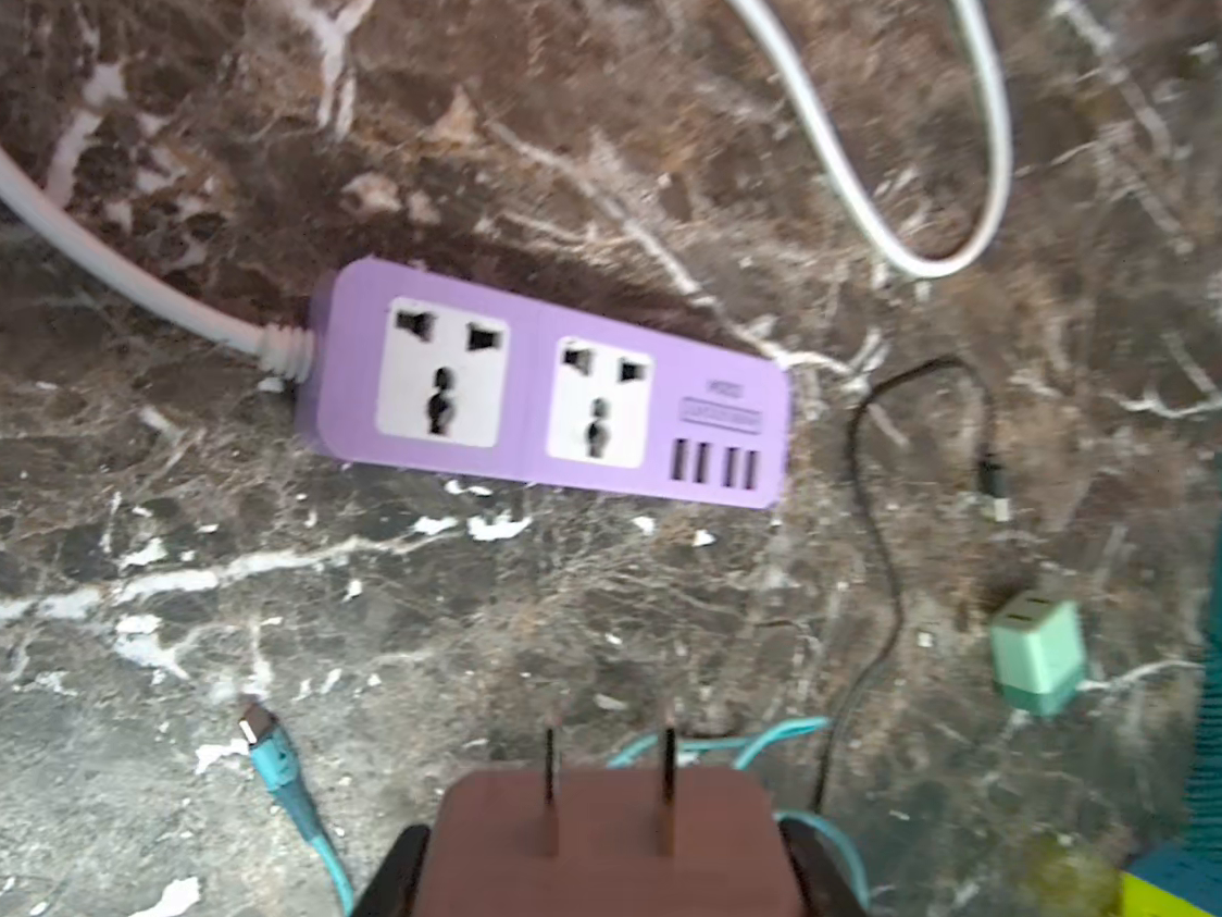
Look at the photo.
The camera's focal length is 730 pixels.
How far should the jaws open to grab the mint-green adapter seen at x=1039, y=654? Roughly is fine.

5 cm

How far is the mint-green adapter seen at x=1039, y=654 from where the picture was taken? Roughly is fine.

36 cm

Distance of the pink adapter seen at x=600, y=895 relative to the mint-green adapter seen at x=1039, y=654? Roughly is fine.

37 cm

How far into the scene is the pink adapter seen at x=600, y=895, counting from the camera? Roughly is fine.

7 cm

